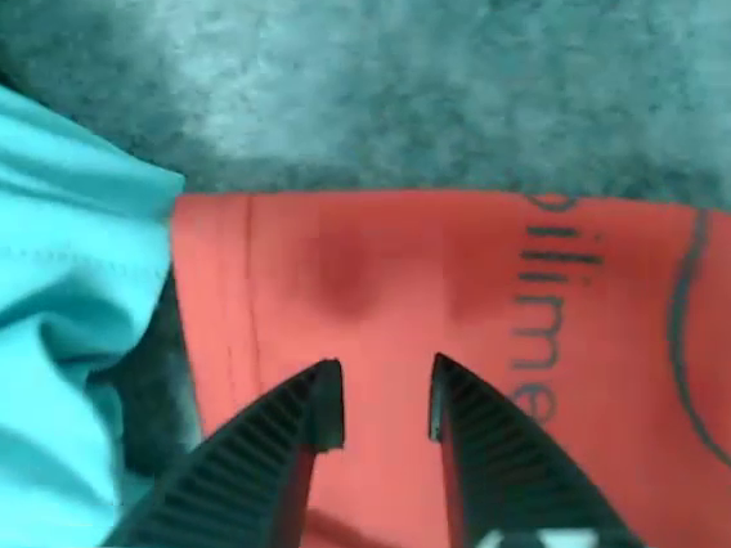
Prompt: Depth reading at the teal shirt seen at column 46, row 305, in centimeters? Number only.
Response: 11.4

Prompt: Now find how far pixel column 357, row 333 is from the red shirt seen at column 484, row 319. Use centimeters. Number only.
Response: 3.1

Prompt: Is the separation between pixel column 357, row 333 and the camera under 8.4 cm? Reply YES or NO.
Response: NO.

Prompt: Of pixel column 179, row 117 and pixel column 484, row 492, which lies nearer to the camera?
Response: pixel column 484, row 492

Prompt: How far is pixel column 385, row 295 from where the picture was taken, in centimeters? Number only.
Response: 13.7

